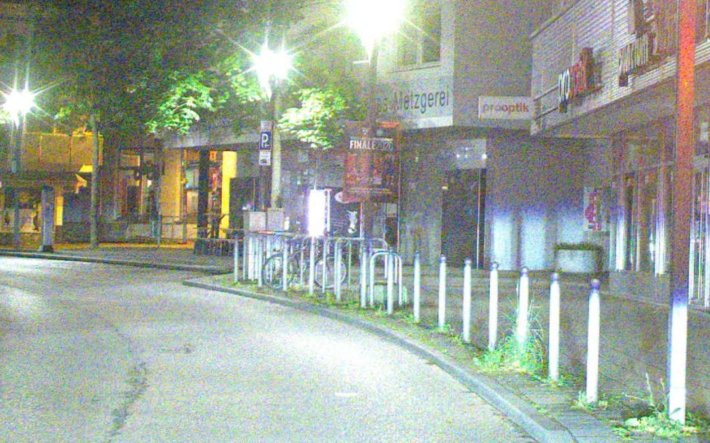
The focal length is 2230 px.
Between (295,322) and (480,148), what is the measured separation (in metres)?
22.9

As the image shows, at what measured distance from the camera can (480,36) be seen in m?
50.6

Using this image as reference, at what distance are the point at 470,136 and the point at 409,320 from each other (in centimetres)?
2507

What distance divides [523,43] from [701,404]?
115ft

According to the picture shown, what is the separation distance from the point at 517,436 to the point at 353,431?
1173 millimetres

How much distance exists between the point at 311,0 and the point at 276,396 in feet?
111

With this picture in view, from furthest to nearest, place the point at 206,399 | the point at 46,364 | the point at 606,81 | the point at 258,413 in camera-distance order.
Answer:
the point at 606,81 → the point at 46,364 → the point at 206,399 → the point at 258,413

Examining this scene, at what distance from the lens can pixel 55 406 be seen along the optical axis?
1748 centimetres

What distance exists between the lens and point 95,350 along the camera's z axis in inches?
957

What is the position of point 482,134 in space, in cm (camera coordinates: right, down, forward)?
(297, -202, 5231)

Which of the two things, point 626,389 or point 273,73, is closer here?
point 626,389

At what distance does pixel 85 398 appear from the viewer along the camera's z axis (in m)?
18.1

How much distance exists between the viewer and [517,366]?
20.1m

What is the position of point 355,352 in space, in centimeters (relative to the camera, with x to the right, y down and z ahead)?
(0, 142, 2421)

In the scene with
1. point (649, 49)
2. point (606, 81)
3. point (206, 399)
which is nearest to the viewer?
point (206, 399)

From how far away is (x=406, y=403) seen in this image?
17662 mm

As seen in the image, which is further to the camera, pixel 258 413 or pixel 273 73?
pixel 273 73

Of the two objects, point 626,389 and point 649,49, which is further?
point 649,49

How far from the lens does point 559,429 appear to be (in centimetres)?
1462

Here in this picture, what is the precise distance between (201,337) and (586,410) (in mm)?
11335

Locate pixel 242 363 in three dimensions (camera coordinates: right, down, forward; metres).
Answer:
(-1.13, 1.42, 22.51)

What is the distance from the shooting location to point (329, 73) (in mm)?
53175

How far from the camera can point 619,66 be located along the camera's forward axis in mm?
33220
